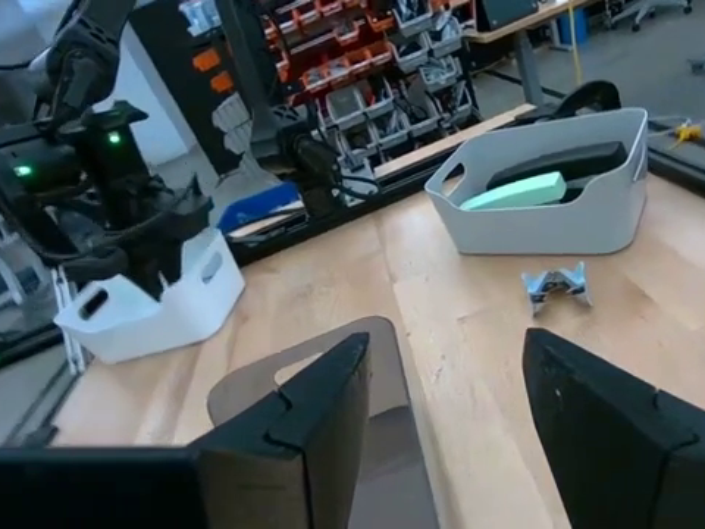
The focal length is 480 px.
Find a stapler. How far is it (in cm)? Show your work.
Location: (563, 279)
Edge pixels: (529, 293), (584, 283)
Span in the image = √((584 − 529)² + (293 − 283)²) = 56 px
Physical span ≈ 4.2 cm
Depth = focal length × physical span / span in the image = 480 × 4.2 / 56 = 36.0 cm
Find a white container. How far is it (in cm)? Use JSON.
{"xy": [135, 325], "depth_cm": 55.1}
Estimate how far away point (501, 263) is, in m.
0.47
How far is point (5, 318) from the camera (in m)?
3.03
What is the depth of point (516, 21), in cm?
206.0
